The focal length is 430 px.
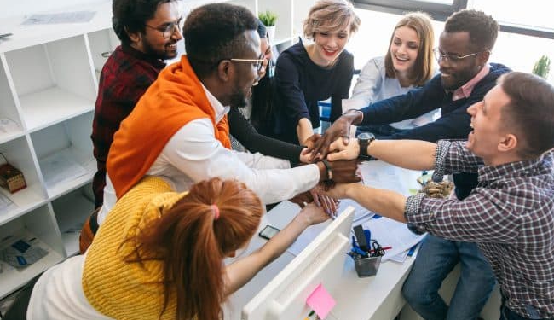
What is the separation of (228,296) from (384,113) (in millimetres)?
1305

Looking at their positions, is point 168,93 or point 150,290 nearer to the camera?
point 150,290

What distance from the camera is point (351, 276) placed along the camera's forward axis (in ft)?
5.17

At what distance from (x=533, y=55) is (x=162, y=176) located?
3432mm

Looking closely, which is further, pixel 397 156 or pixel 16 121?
pixel 16 121

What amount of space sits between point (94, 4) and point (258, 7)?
1.33m

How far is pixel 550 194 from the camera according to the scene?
3.92ft

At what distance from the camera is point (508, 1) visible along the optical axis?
3514 mm

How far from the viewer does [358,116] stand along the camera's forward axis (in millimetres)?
2130

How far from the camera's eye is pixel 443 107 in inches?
81.2

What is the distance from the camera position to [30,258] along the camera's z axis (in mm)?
2399

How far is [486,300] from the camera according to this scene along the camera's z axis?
5.73 feet

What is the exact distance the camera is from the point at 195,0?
8.05 ft

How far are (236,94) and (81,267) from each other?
70 cm

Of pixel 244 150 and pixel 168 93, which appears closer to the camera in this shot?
pixel 168 93

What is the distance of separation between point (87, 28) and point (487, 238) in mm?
1888

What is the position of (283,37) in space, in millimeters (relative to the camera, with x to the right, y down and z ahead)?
(52, -961, 3374)

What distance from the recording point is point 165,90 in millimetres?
1307

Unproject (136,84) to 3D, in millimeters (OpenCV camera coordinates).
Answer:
(-552, -297, 1736)

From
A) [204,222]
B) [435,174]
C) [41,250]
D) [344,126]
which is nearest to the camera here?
[204,222]

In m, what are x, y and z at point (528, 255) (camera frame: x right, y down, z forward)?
(0.74, 0.28, 1.25)

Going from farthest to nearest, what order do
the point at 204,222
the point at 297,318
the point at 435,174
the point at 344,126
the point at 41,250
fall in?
1. the point at 41,250
2. the point at 344,126
3. the point at 435,174
4. the point at 297,318
5. the point at 204,222

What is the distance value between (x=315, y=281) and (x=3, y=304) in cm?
185
